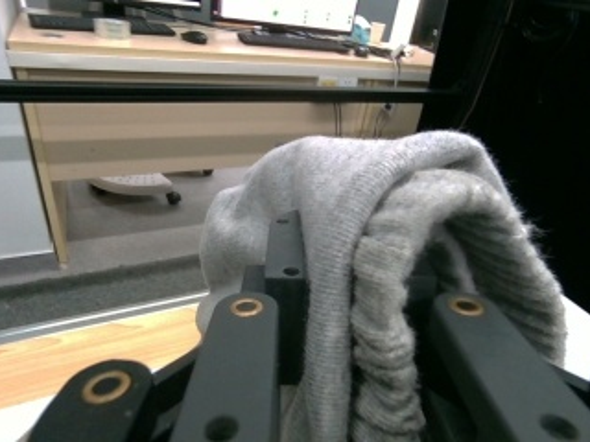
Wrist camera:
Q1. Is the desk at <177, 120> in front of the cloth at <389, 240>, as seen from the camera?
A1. nope

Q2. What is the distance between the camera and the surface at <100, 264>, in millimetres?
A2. 1432 millimetres

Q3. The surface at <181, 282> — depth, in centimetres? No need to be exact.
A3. 142 centimetres

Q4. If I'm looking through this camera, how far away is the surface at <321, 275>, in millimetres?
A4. 80 millimetres

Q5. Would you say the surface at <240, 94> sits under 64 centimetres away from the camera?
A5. nope

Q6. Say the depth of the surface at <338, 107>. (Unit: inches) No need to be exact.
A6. 62 inches

